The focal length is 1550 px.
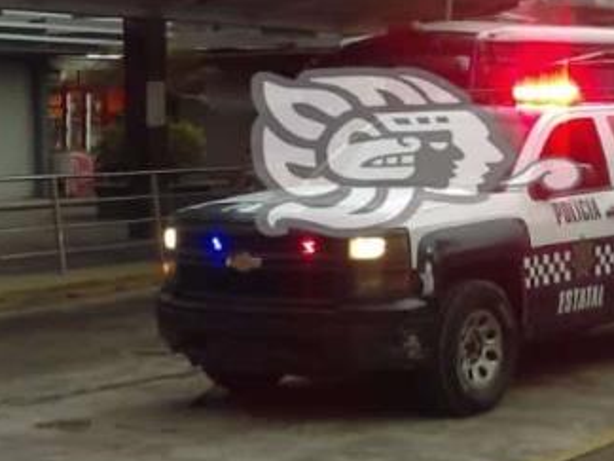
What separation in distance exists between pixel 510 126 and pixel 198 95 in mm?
18133

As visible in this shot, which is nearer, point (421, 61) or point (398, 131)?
point (398, 131)

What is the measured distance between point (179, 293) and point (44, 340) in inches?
165

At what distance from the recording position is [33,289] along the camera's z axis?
1573 cm

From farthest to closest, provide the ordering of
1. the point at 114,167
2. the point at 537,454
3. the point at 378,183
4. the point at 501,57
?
1. the point at 114,167
2. the point at 501,57
3. the point at 378,183
4. the point at 537,454

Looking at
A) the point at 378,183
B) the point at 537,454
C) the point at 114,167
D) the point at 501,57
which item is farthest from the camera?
the point at 114,167

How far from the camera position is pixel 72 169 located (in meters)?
27.0

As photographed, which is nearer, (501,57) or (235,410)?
(235,410)

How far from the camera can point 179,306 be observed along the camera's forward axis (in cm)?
923

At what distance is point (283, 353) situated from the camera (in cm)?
881

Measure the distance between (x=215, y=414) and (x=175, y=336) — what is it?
603 millimetres

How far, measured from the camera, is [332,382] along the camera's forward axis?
10.4 m

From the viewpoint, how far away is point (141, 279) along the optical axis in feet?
56.2

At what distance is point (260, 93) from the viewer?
12704mm

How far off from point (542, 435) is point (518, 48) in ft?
20.3

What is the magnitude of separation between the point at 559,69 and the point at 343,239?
4.92m

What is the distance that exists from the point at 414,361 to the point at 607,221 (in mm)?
2165

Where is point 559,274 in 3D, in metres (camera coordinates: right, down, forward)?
(1.60, 0.28, 9.74)

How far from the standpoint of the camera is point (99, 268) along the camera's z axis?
1772 centimetres

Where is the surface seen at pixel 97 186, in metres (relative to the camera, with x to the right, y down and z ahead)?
(-2.80, -0.59, 21.01)

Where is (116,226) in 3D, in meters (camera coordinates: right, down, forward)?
(-2.37, -0.05, 19.59)

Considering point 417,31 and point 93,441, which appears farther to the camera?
point 417,31

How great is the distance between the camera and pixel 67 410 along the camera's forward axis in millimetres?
9893
